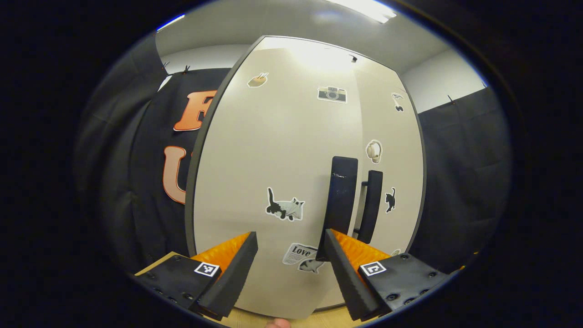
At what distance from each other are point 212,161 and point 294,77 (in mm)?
256

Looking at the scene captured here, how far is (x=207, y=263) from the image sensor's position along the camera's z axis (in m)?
0.07

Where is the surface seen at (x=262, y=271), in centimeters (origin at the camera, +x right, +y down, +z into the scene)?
(-4.9, 20.3, 18.8)

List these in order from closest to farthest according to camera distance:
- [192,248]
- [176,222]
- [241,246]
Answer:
[241,246] < [192,248] < [176,222]

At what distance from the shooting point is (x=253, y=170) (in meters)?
0.22

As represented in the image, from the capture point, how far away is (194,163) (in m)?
0.22

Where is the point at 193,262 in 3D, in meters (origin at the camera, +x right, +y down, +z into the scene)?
(-0.068, 0.075, 0.063)

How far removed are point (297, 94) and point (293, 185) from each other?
0.645 feet

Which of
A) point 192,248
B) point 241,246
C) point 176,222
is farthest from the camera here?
point 176,222

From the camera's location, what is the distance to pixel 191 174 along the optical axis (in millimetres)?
213

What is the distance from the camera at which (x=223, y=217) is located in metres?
0.20

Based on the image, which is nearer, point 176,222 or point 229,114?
point 229,114

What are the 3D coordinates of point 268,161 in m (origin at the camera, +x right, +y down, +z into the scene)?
(-0.035, -0.011, 0.224)

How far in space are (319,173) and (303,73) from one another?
25.7 cm

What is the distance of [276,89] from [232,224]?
0.29 metres

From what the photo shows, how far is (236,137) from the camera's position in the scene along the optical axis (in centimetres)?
22.8

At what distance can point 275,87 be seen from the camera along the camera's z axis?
0.827 feet

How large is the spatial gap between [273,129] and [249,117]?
2.02 inches

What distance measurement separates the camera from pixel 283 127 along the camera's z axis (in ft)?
0.77

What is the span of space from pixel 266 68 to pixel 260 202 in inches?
12.80

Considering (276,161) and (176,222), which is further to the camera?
(176,222)

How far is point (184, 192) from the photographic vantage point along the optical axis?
60.1 cm

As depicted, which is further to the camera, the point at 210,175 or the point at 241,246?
the point at 210,175
